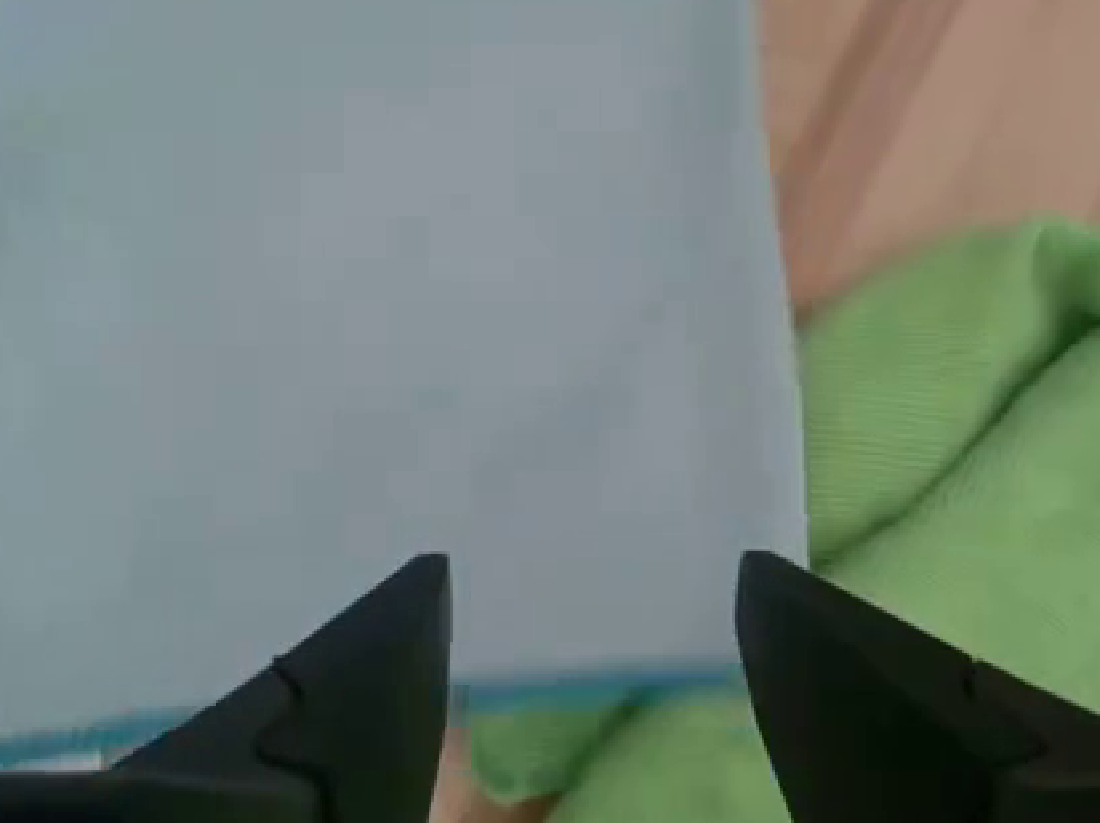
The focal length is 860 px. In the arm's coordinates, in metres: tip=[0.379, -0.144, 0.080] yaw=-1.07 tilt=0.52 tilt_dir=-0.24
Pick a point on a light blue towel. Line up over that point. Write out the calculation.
Light blue towel: pixel (280, 296)
Where the gripper would land: (432, 544)
Error right in the picture ≈ -0.032 m
Error up in the picture ≈ 0.052 m
Picture right, in the arm's axes = (cos(yaw), sin(yaw)) = (cos(-1.07), sin(-1.07)) = (0.480, -0.877)
Picture up, in the arm's axes = (-sin(yaw), cos(yaw)) = (0.877, 0.480)
Move = error right · picture right + error up · picture up = -0.032 · (0.480, -0.877) + 0.052 · (0.877, 0.480) = (0.030, 0.053) m
Target = tip + move = (0.379, -0.144) + (0.030, 0.053) = (0.409, -0.091) m
Length of the move = √(0.030² + 0.053²) = 0.061 m
Lined up before the move (within 0.02 m)? 0.061 ≥ 0.02, so no
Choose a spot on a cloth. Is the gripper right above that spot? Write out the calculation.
Cloth: pixel (1021, 384)
Where the gripper would land: (432, 544)
Error right in the picture ≈ 0.143 m
Error up in the picture ≈ 0.037 m
Picture right, in the arm's axes = (cos(yaw), sin(yaw)) = (cos(-1.07), sin(-1.07)) = (0.480, -0.877)
Picture up, in the arm's axes = (-sin(yaw), cos(yaw)) = (0.877, 0.480)
Move = error right · picture right + error up · picture up = 0.143 · (0.480, -0.877) + 0.037 · (0.877, 0.480) = (0.101, -0.108) m
Target = tip + move = (0.379, -0.144) + (0.101, -0.108) = (0.480, -0.252) m
Length of the move = √(0.101² + (-0.108)²) = 0.148 m
Lined up (within 0.02 m)? 0.148 ≥ 0.02, so no
